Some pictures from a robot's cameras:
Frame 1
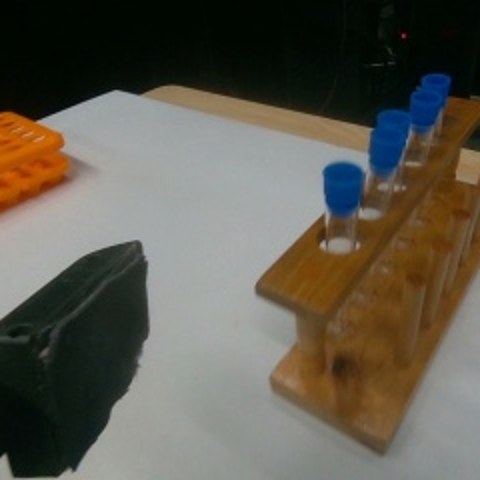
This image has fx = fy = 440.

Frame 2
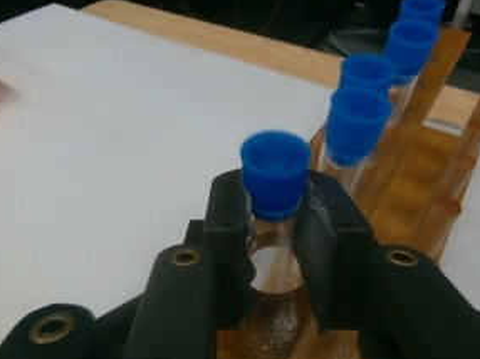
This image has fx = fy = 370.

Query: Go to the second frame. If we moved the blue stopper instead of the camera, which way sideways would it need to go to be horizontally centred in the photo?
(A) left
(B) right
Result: (A) left
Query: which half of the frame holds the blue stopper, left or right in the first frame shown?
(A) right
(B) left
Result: (A) right
